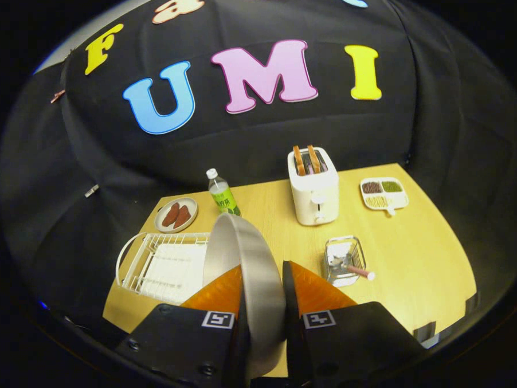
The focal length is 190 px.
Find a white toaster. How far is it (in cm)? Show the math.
Position in the image: (316, 185)
Endpoints: (292, 190), (337, 182)
Size in pixels = sqrt((337 - 292)^2 + (190 - 182)^2) = 46 px
Actual size ≈ 11.3 cm
Distance from the camera = focal length * actual size / size in pixels = 190 * 11.3 / 46 = 46.7 cm
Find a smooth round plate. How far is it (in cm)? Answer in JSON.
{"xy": [186, 200], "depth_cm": 72.1}
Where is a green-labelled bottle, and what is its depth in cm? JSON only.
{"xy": [219, 189], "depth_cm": 51.6}
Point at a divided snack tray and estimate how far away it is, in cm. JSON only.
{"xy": [382, 189], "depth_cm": 55.1}
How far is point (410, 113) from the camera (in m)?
0.656
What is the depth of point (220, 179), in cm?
52.4
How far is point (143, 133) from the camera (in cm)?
64.3
